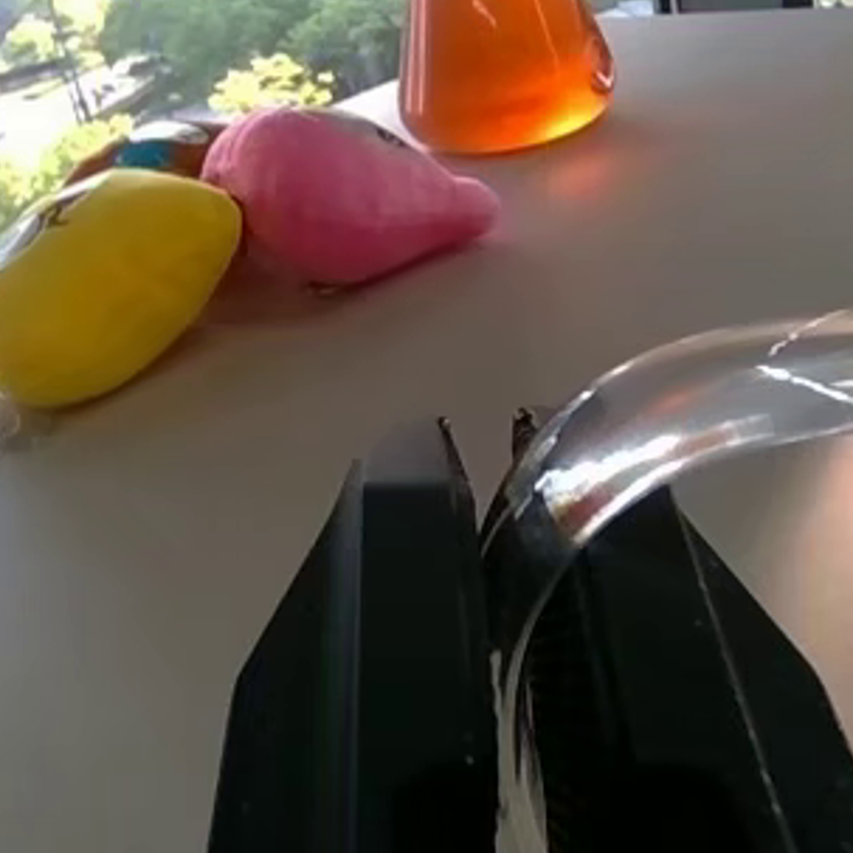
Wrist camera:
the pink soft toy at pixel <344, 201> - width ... 52 mm
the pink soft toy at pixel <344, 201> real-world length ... 77 mm
